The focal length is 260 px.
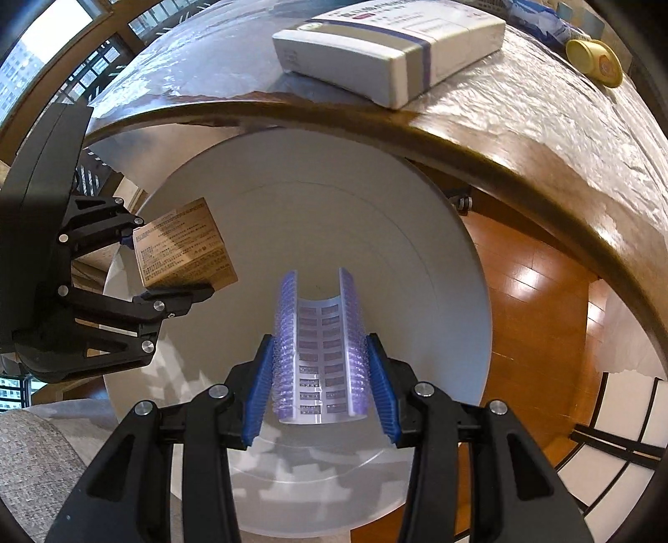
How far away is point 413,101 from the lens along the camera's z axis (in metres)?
0.066

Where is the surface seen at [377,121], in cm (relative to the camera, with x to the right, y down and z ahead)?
(1.6, -4.9, 6.7)

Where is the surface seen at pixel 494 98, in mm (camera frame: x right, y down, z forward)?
(61, -66, 59)

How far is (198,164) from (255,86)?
3.70 inches

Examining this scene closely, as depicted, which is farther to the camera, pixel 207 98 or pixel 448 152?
pixel 207 98

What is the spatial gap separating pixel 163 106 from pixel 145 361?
13.4cm

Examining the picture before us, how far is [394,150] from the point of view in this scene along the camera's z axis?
7.3 cm

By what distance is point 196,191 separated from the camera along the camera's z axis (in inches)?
6.41

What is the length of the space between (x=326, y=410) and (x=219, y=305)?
0.393 feet

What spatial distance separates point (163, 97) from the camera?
9.8 centimetres

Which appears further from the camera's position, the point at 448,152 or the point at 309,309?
the point at 309,309

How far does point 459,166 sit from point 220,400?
0.327 feet

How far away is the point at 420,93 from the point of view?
65mm

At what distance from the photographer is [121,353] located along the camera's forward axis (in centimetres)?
9.1

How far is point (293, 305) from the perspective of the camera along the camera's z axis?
0.115 m

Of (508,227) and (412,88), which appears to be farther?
(508,227)

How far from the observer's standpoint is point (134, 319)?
104 millimetres

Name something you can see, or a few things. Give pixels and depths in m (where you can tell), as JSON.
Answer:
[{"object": "yellow cup", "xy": [595, 61]}, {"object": "white medicine box", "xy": [387, 50]}, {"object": "purple blister pack", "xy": [319, 346], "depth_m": 0.105}]
